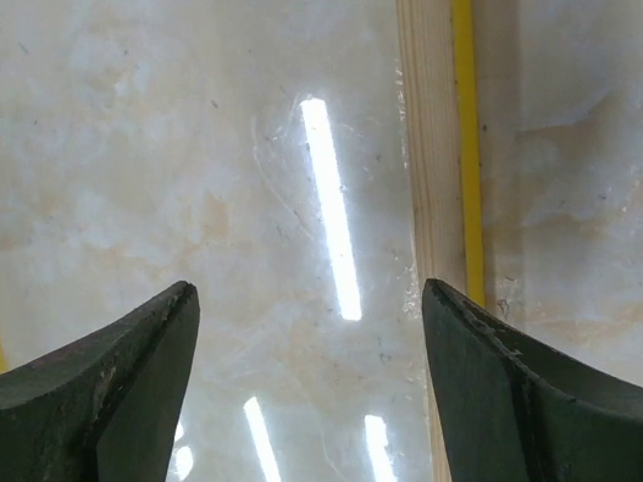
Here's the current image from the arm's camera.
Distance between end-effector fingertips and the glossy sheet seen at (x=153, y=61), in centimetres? 12.1cm.
